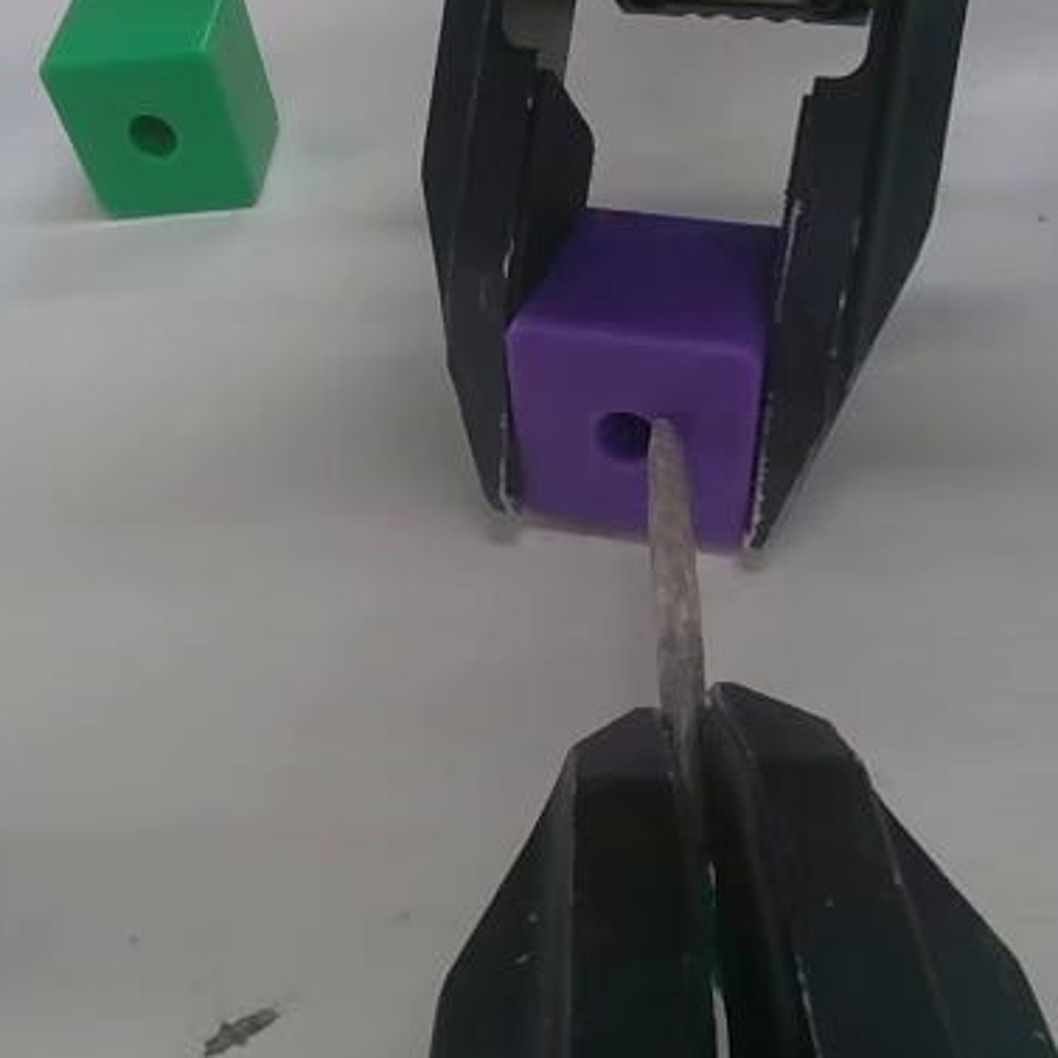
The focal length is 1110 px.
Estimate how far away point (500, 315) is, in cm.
12.9
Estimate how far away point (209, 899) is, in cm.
11.9
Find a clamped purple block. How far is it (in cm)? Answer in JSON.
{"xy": [641, 413], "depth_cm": 13.2}
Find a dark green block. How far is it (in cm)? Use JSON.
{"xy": [158, 91], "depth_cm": 18.4}
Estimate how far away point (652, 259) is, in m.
0.134
